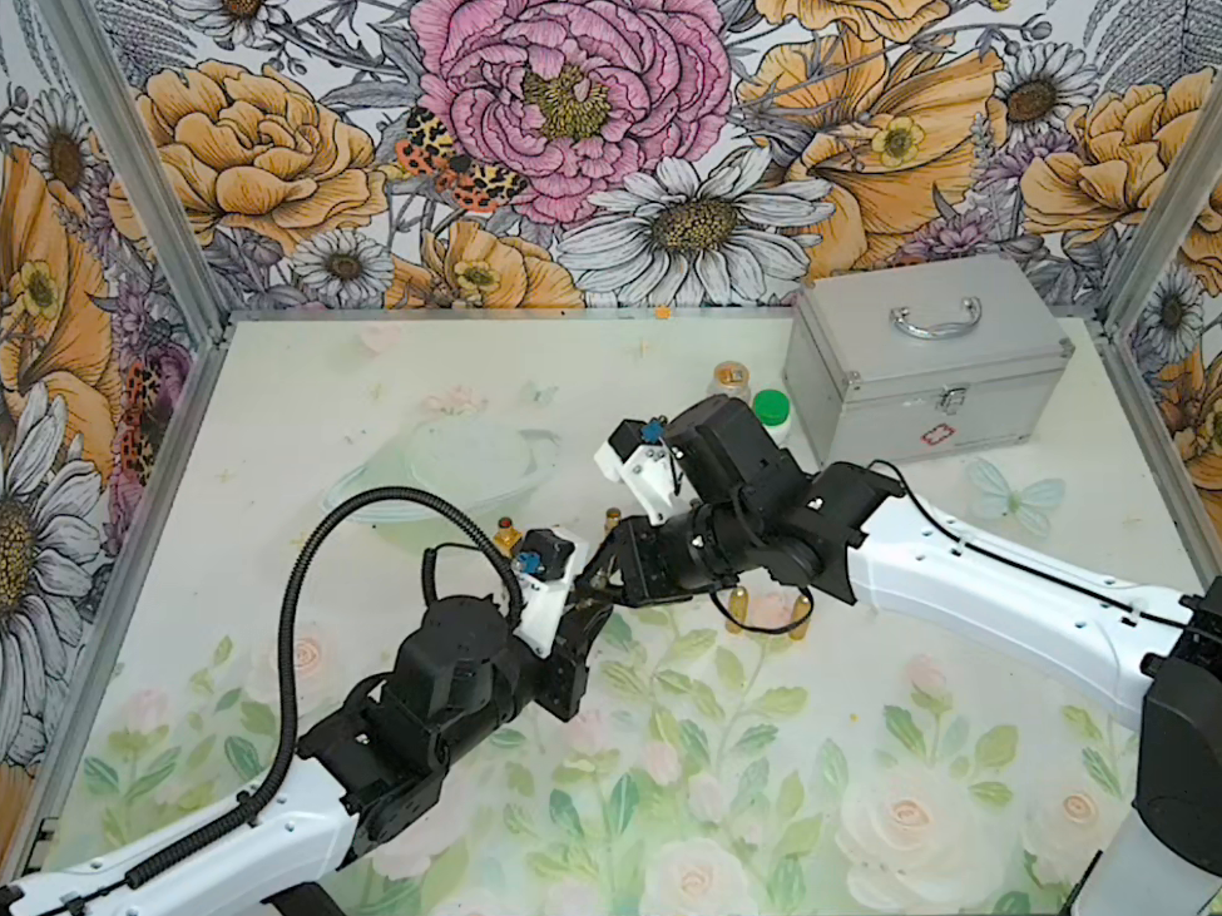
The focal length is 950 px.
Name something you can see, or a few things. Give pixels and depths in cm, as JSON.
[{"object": "silver metal case", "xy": [961, 359], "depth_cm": 101.8}]
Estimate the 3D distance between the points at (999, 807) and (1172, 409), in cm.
59.3
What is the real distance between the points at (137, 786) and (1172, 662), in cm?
84.4
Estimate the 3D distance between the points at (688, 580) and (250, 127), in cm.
73.0
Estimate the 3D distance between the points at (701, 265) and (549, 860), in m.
0.721
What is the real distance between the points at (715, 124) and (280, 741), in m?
0.774
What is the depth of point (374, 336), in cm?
123.2
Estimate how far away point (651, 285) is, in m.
1.255
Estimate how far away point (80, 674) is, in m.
0.976
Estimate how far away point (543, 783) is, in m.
0.863
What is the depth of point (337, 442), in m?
1.121
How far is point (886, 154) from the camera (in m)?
1.095
